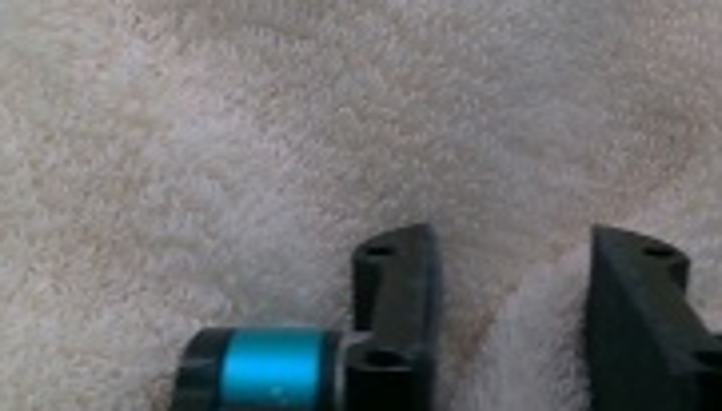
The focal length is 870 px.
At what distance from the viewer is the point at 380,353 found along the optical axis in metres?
0.078

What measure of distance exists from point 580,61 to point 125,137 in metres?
0.067

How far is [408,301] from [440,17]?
0.052 metres

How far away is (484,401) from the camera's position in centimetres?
10.2

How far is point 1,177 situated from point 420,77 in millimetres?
58

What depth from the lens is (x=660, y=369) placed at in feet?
0.250

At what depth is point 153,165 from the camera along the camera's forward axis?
4.57 inches

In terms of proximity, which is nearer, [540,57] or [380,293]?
[380,293]

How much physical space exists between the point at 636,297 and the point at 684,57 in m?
0.062

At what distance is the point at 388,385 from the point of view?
2.96 inches

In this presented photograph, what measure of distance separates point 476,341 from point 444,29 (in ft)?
0.145

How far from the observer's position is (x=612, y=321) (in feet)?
0.304

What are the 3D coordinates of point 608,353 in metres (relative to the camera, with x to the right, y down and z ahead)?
(0.027, 0.016, 0.093)

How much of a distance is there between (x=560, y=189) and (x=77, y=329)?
0.070 m

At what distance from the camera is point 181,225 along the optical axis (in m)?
0.114

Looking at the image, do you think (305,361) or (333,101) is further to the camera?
(333,101)

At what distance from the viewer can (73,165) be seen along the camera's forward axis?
0.117 meters

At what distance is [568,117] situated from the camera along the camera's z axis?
130mm

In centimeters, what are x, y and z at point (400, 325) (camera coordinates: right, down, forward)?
(0.4, 1.1, 8.2)

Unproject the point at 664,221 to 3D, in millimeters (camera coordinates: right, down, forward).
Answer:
(44, 2, 122)
